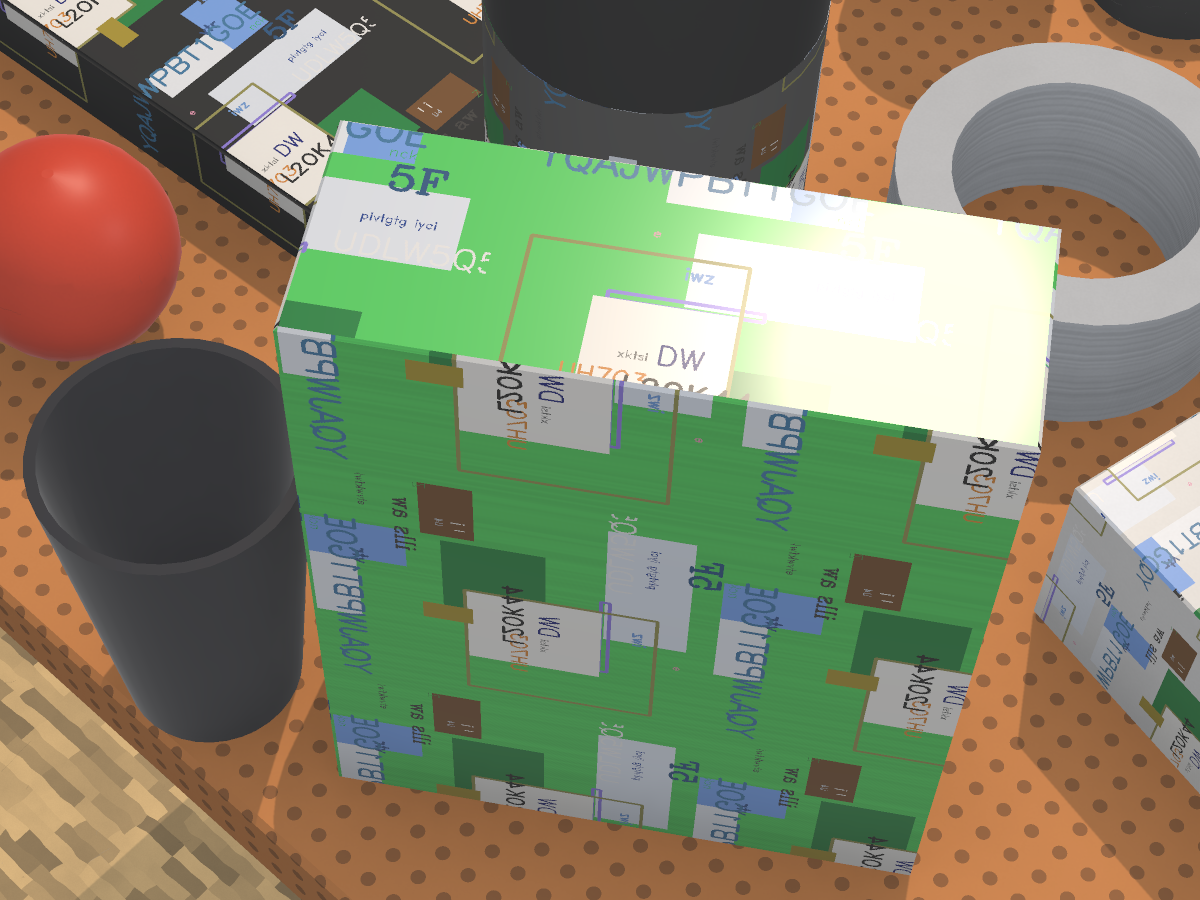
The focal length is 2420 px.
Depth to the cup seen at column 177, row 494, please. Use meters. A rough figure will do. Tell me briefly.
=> Around 0.65 m.
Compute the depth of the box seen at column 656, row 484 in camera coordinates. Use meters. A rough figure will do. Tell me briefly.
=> Roughly 0.51 m from the viewpoint.
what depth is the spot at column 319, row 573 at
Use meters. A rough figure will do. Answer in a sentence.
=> The camera is 0.57 m from the spot at column 319, row 573.
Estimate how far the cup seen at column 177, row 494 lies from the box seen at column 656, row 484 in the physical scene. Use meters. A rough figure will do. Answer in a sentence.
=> That's roughly 0.19 m.
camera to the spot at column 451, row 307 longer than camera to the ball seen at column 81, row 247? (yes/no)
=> no
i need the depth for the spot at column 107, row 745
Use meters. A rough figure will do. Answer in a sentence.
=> It's 1.67 m away.
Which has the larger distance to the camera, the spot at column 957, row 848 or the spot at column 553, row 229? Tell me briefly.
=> Looks like the spot at column 957, row 848.
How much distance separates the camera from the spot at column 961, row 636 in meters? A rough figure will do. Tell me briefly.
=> 0.54 m.
